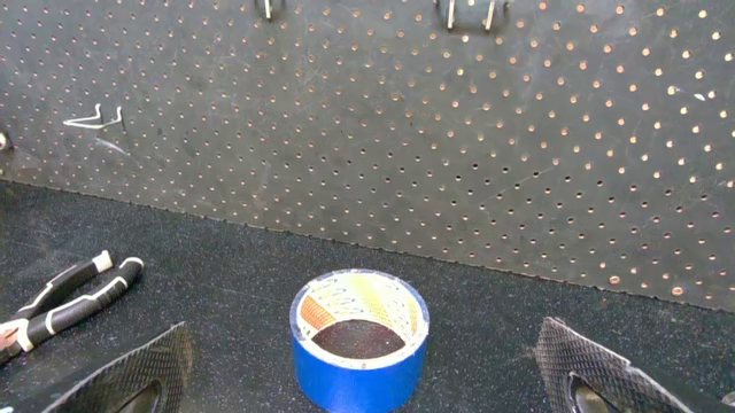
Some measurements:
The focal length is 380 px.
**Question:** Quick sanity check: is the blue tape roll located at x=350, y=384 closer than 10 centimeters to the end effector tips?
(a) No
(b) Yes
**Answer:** a

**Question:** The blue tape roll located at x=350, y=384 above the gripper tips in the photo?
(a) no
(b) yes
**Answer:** a

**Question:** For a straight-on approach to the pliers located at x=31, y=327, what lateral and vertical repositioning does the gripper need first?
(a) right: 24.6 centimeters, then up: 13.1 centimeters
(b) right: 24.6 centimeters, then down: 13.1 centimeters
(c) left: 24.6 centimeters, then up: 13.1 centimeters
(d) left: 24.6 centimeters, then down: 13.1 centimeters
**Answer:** d

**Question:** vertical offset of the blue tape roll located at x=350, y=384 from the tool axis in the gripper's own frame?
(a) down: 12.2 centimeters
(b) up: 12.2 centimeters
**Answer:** a

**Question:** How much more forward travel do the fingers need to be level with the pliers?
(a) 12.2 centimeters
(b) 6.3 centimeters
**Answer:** a

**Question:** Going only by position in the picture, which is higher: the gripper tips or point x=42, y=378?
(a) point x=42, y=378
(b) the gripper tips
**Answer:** b

